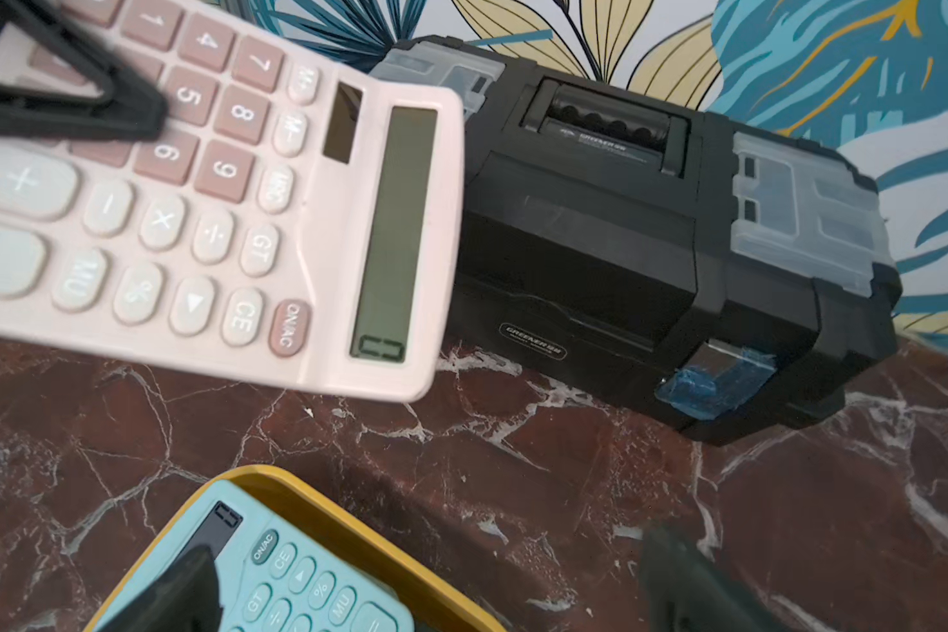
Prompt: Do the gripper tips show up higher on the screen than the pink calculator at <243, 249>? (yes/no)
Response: no

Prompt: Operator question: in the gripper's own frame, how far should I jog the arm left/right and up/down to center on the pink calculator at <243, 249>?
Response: 2.4 inches left / 1.6 inches up

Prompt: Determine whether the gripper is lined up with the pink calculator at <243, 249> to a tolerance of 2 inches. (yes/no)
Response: no

